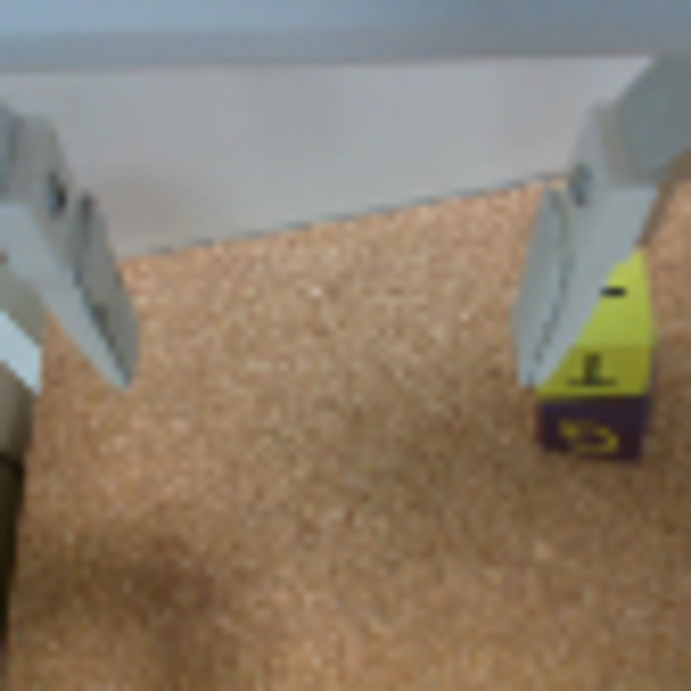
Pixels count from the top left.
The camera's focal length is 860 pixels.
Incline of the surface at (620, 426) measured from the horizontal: 70°
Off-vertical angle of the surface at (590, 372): 3°
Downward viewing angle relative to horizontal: 58°
